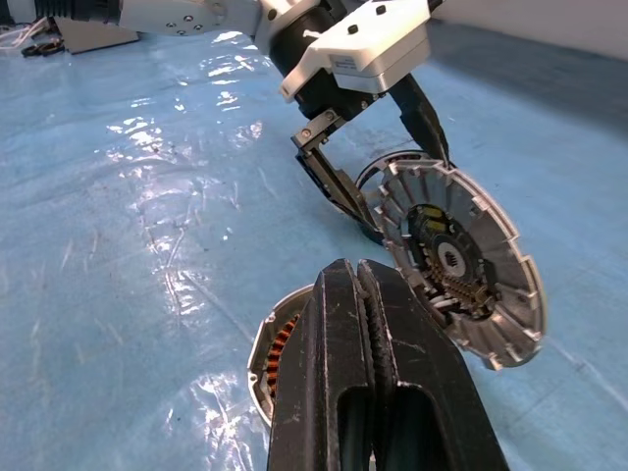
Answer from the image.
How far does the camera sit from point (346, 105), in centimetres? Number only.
23.5

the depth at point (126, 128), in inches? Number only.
17.6

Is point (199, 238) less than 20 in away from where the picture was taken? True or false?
true

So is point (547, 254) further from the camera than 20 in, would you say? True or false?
false

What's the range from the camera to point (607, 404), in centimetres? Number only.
18.6

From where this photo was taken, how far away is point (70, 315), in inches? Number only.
9.8

